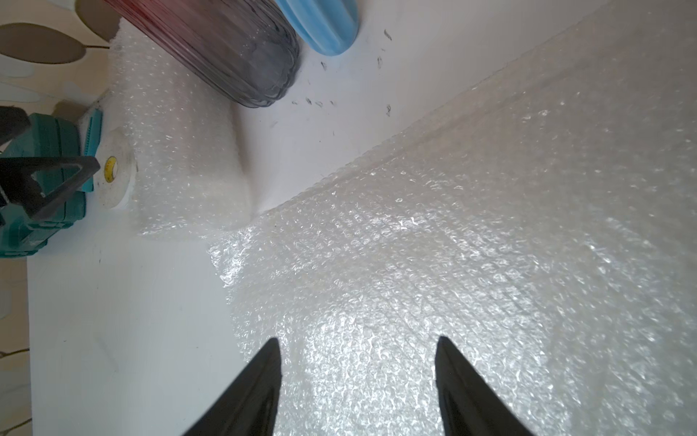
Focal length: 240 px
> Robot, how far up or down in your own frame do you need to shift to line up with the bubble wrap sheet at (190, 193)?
0.001m up
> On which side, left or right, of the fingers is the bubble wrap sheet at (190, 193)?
left
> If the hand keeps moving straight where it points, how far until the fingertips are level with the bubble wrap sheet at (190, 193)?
0.153m
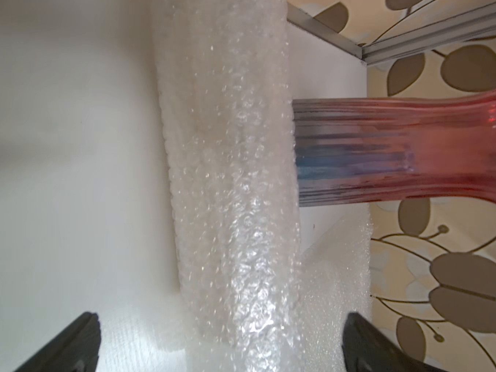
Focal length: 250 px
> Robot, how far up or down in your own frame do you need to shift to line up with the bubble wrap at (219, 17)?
0.106m up
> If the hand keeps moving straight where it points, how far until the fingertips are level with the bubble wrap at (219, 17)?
0.116m
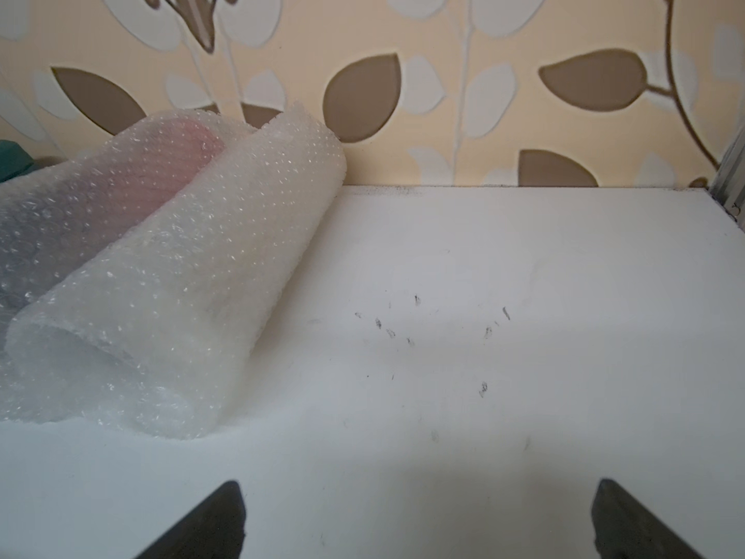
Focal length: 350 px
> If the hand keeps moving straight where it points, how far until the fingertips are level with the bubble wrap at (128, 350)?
0.077m
